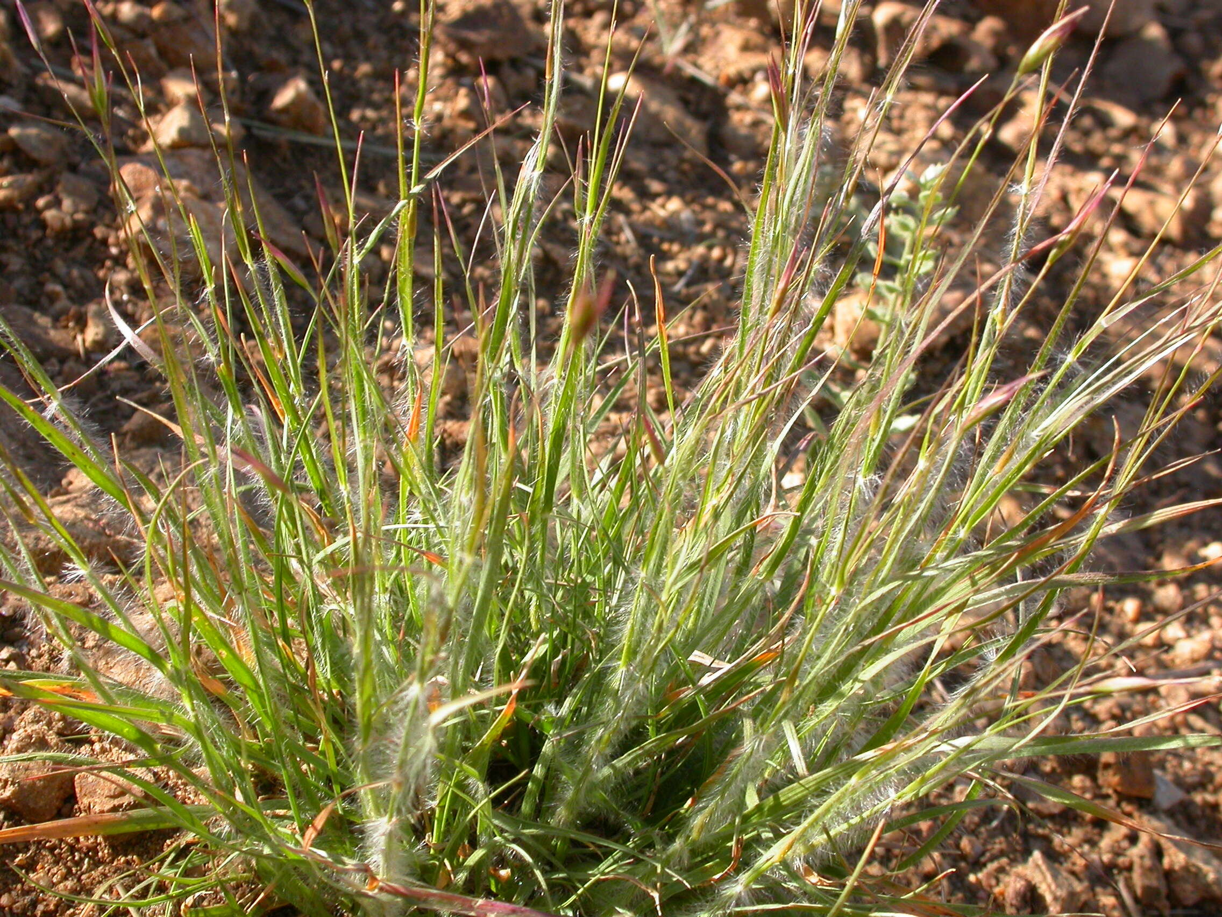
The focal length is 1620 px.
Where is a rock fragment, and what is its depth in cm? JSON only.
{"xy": [660, 113], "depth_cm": 60.0}
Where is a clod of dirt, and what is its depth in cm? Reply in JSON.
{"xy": [197, 204], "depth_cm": 50.9}
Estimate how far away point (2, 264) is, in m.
0.490
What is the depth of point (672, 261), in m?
0.564
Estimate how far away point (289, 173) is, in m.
0.546
